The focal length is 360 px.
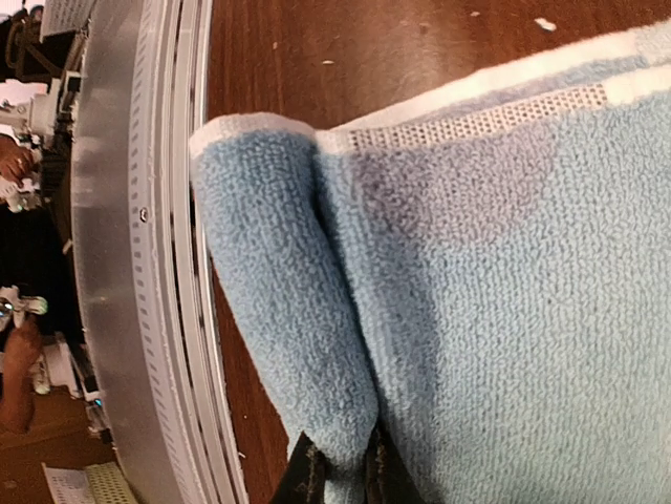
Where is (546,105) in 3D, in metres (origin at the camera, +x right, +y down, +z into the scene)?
(0.044, -0.031, 0.063)

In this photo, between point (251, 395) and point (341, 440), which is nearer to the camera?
point (341, 440)

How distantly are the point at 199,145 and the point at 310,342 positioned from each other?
0.165ft

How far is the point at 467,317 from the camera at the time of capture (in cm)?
7.7

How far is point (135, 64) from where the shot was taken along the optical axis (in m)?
0.24

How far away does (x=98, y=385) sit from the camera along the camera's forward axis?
1.705 feet

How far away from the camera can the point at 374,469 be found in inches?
2.67

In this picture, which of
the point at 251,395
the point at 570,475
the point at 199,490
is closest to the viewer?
the point at 570,475

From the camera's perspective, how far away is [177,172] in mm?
187

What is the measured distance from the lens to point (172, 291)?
204 millimetres

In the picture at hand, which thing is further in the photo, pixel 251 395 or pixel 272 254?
pixel 251 395

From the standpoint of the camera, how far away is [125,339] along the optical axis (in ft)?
0.99

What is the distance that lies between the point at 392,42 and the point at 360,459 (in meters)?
0.11

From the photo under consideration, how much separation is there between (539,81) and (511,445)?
8.8 cm

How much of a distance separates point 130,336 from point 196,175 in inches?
11.12

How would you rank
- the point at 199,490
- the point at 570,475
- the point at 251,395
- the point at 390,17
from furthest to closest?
the point at 199,490 > the point at 251,395 > the point at 390,17 > the point at 570,475

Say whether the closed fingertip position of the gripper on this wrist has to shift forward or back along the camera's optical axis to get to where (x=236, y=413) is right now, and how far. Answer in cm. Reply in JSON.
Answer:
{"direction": "forward", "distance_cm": 7.8}

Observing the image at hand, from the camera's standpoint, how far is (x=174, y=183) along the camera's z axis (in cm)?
19.0

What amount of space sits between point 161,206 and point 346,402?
7.28 inches

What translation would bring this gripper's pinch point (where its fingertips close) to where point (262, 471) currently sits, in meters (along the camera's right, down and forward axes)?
(-0.043, 0.064, 0.070)

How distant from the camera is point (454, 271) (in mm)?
77

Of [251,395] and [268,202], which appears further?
[251,395]

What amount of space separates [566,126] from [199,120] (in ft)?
0.55

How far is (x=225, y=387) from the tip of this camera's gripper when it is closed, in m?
0.10

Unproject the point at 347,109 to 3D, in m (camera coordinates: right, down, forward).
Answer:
(0.002, -0.044, 0.106)

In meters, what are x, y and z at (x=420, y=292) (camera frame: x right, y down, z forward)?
(0.018, 0.010, 0.079)

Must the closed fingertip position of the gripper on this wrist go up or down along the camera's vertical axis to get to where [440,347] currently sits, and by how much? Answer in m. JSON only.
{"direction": "up", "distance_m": 0.032}
